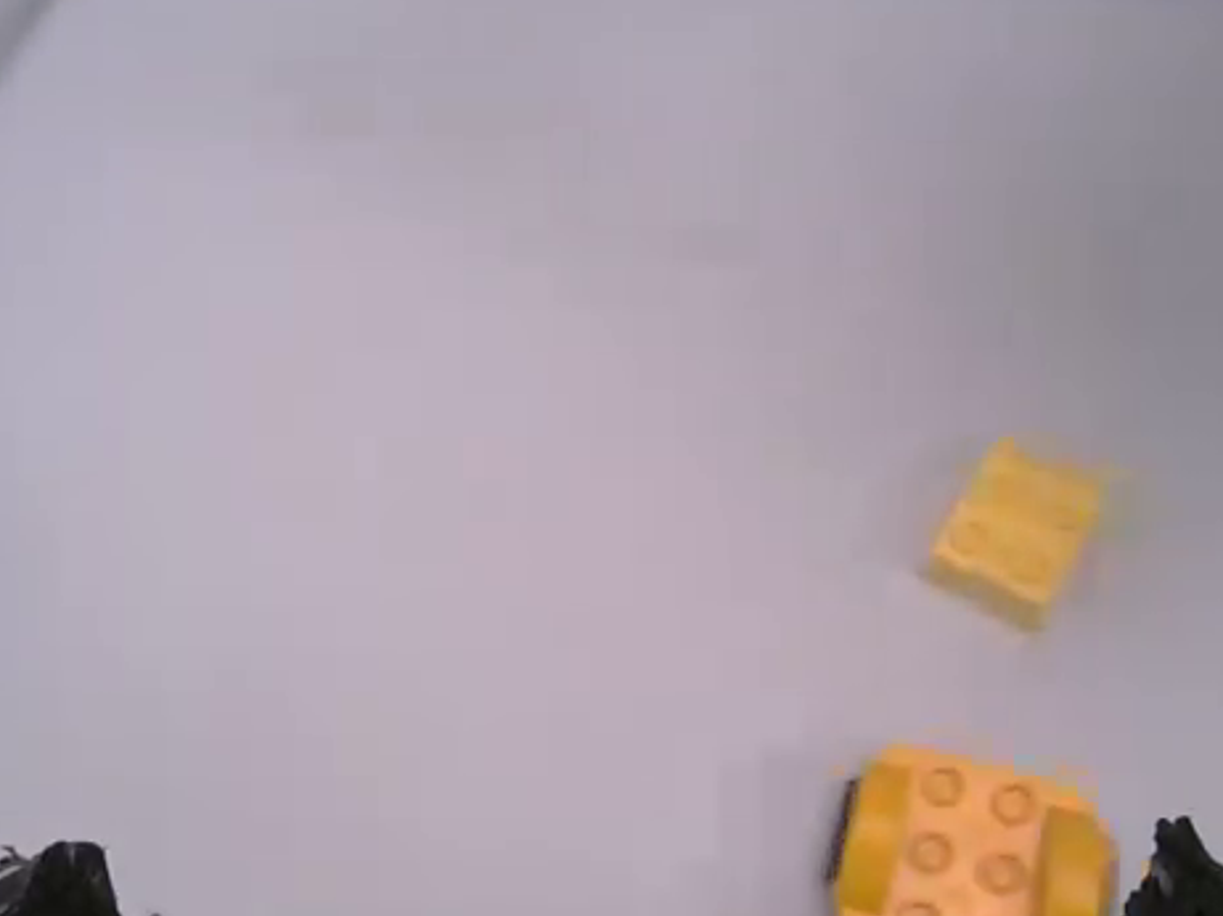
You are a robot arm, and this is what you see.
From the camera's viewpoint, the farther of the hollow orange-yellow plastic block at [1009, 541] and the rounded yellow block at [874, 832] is the hollow orange-yellow plastic block.
